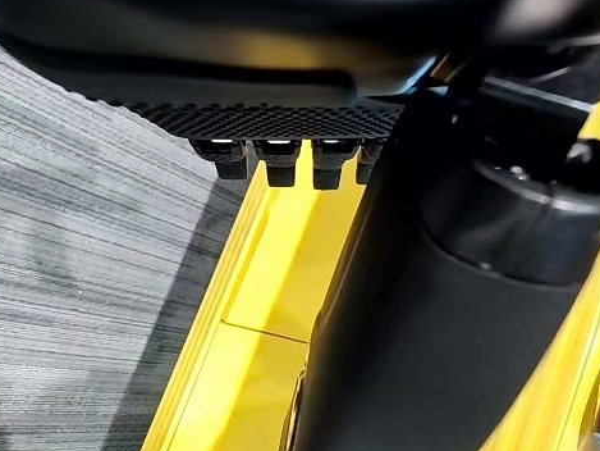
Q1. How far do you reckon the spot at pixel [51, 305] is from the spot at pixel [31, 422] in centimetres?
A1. 16.8 centimeters

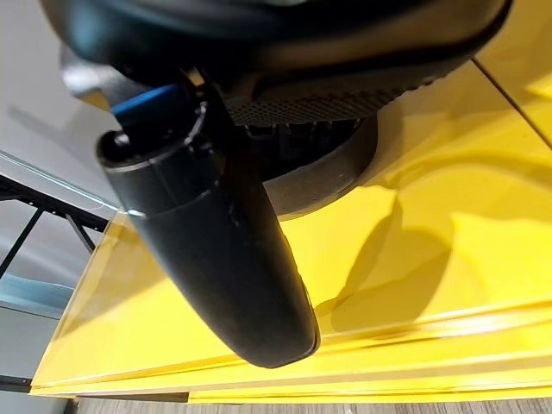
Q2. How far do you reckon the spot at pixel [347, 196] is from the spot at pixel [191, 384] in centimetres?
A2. 17.3 centimeters

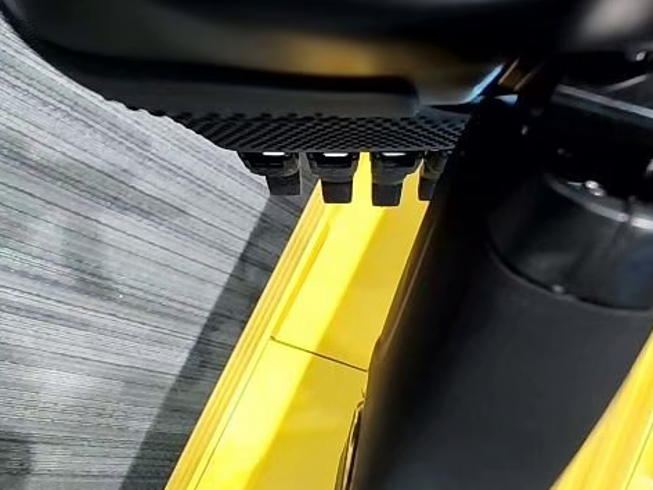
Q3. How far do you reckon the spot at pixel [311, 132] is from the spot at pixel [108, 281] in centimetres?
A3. 57.8 centimeters

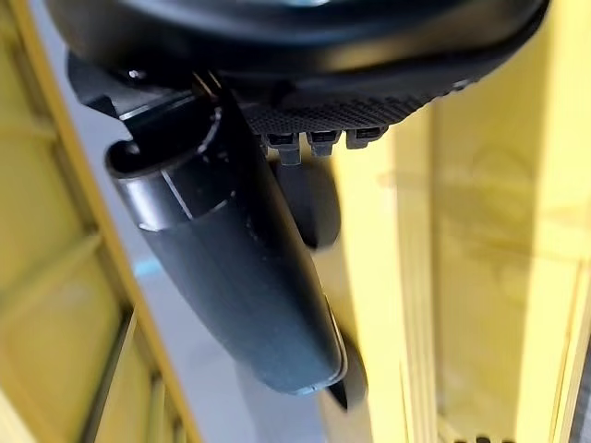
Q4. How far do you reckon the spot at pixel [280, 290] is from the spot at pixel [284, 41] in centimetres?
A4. 4.7 centimeters

